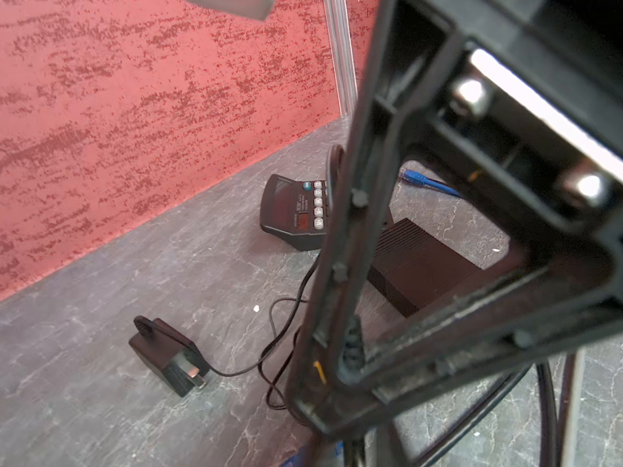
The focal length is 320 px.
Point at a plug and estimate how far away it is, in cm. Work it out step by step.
Position in the image: (167, 350)
Opposite edges: (133, 320), (203, 385)
Span in the image = √((203 - 133)² + (385 - 320)²) = 96 px
Physical span ≈ 7.0 cm
Depth = focal length × physical span / span in the image = 320 × 7.0 / 96 = 23.3 cm
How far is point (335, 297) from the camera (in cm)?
6.6
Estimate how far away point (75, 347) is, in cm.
29.4
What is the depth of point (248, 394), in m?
0.232
